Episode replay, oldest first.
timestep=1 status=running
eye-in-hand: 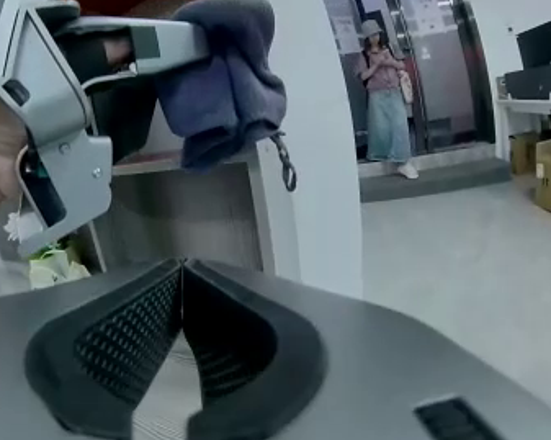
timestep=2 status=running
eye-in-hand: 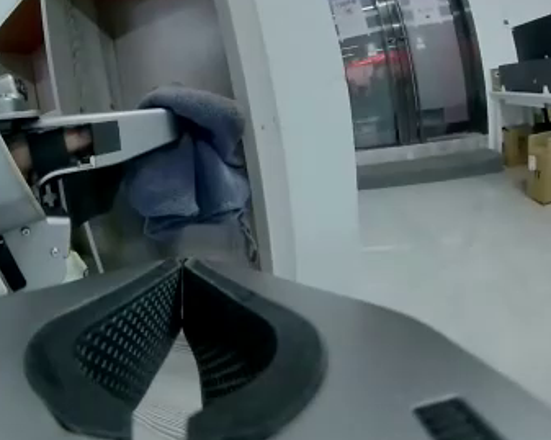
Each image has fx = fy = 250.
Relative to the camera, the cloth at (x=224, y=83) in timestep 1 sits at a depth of 6.2 in.
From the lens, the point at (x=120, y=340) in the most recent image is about 2.8 in away.
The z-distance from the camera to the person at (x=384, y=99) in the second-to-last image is 99.5 in.
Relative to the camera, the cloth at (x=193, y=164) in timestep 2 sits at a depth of 7.0 in.
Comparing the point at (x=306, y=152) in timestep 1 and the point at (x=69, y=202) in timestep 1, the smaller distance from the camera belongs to the point at (x=69, y=202) in timestep 1.
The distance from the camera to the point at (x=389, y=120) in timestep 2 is 103.4 in.
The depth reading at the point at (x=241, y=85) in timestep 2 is 6.8 in.
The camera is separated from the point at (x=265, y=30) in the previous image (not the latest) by 5.5 in.
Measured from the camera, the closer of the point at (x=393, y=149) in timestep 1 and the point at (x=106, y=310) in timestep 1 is the point at (x=106, y=310) in timestep 1.
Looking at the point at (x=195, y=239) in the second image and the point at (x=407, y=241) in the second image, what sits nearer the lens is the point at (x=195, y=239) in the second image.
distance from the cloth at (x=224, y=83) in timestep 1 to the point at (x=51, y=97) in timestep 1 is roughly 4.8 in
